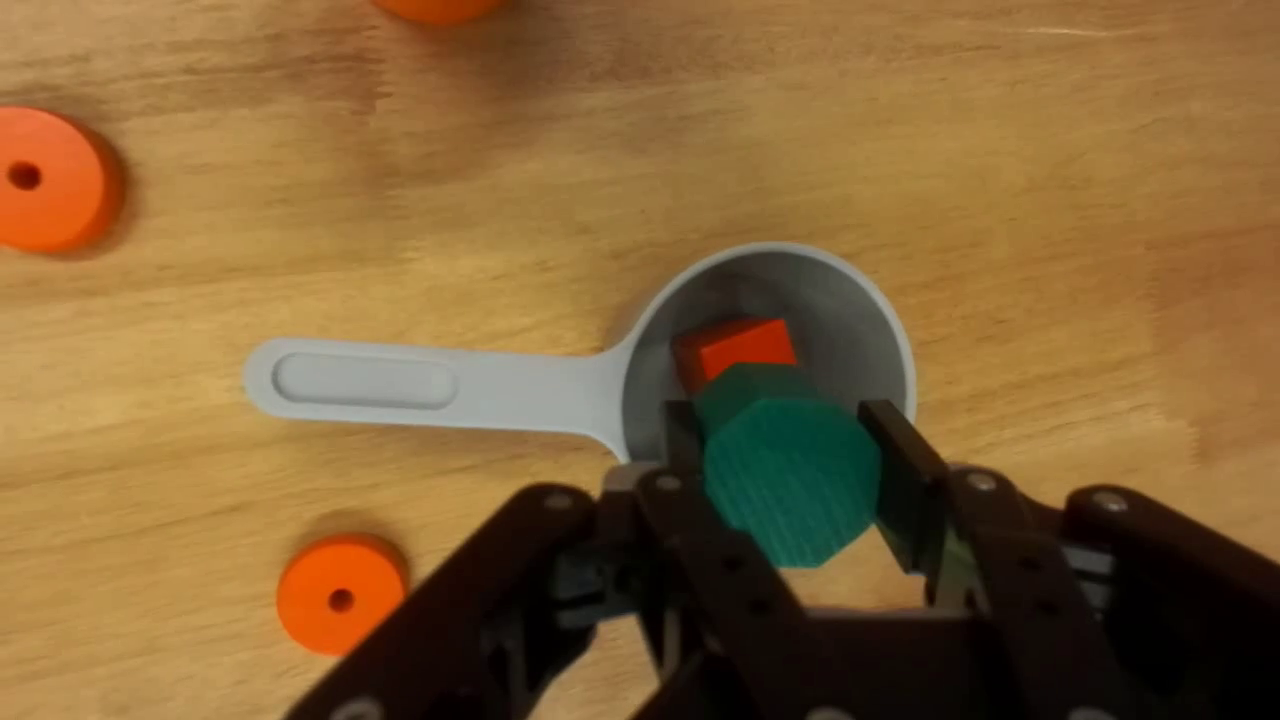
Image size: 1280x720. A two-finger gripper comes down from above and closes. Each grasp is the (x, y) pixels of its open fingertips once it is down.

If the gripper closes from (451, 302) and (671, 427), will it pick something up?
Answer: No

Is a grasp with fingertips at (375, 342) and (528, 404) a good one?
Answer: No

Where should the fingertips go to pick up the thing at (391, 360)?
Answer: [[449, 294], [458, 452]]

